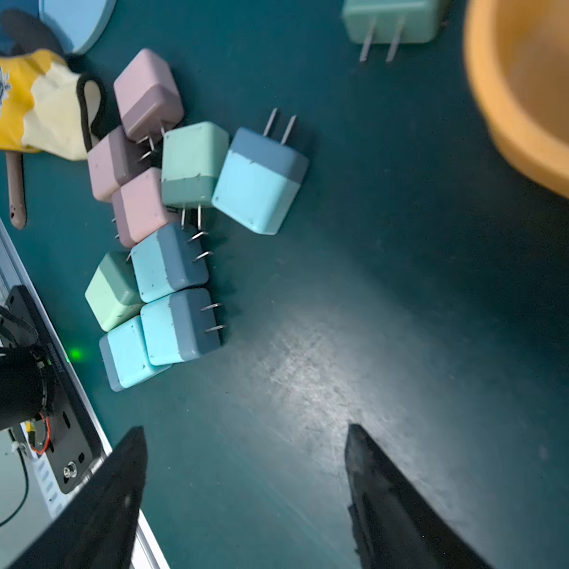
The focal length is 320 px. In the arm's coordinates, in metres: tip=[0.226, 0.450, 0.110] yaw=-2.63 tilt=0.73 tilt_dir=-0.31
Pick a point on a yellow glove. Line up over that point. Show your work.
Yellow glove: at (34, 109)
Where the gripper would land: (339, 377)
Offset right in the picture ≈ -0.250 m
Offset up in the picture ≈ 0.191 m
Picture right, in the arm's axes = (cos(yaw), sin(yaw)) = (cos(-2.63), sin(-2.63)) = (-0.872, -0.490)
Picture up, in the arm's axes = (-sin(yaw), cos(yaw)) = (0.490, -0.872)
Move = offset right × picture right + offset up × picture up = -0.250 × (-0.872, -0.490) + 0.191 × (0.490, -0.872) = (0.312, -0.044) m
Target = tip + move = (0.226, 0.450) + (0.312, -0.044) = (0.538, 0.406) m
Distance to move = √(0.312² + (-0.044)²) = 0.315 m
Already lined up (within 0.02 m)? 0.315 ≥ 0.02, so no
